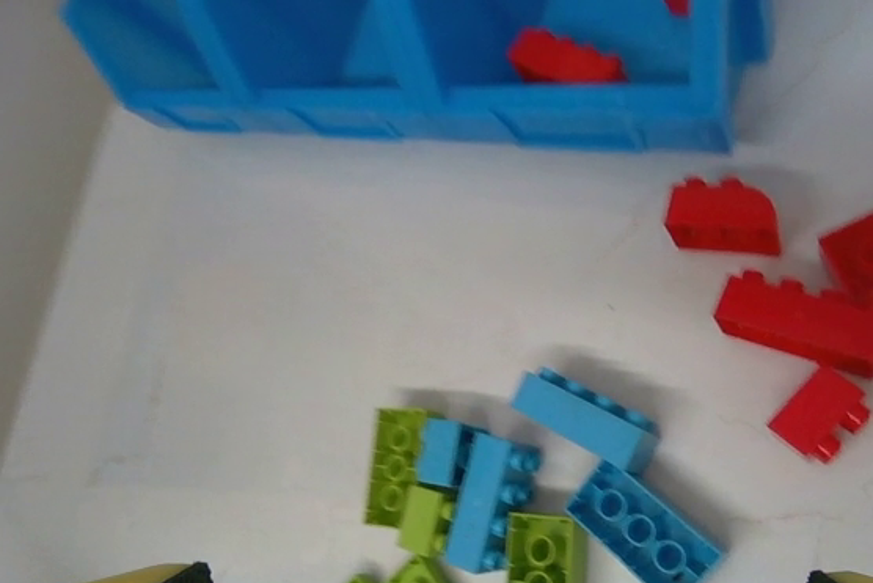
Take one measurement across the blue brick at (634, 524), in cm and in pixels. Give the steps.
True span: about 6.2 cm
Edges: (588, 482), (699, 582)
Span in the image = sqrt((699 - 588)^2 + (582 - 482)^2) = 149 px
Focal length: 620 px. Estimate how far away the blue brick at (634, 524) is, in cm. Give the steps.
Depth = focal length * true span / span in the image = 620 * 6.2 / 149 = 25.8 cm
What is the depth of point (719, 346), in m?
0.28
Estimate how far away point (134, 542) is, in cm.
45.3
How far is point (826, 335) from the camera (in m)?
0.23
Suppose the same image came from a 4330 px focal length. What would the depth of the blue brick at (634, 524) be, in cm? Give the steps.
Depth = focal length * true span / span in the image = 4330 * 6.2 / 149 = 180.2 cm
